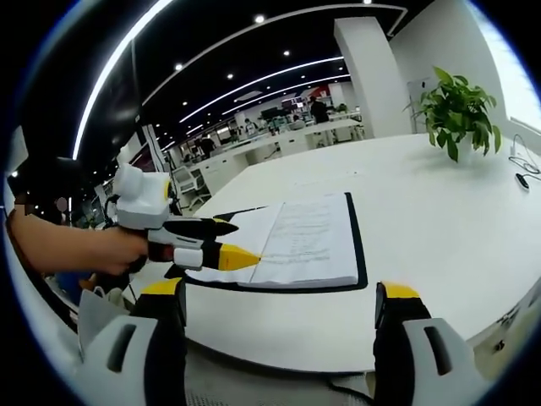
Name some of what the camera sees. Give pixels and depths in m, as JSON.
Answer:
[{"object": "folder", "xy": [308, 236], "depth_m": 0.363}]

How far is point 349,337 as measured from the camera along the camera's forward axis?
16.7 cm

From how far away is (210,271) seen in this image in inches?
14.23

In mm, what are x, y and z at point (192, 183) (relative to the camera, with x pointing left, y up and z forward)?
(1627, 471, 3133)

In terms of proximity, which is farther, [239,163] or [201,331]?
[239,163]

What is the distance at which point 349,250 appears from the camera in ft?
0.937

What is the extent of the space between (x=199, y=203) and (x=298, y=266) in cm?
347.0

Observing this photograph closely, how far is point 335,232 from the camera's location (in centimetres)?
34.6

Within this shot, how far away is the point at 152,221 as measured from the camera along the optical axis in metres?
0.164

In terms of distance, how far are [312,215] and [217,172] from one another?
2674mm

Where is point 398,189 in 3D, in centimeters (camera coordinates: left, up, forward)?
(-33.5, 4.9, 41.2)

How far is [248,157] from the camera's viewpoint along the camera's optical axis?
3237mm

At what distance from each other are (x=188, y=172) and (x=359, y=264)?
343.6 cm

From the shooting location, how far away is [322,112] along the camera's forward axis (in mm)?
4015

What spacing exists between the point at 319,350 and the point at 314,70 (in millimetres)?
7122

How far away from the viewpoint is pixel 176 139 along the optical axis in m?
5.186

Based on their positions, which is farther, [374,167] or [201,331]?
[374,167]

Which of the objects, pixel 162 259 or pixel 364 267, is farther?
pixel 364 267
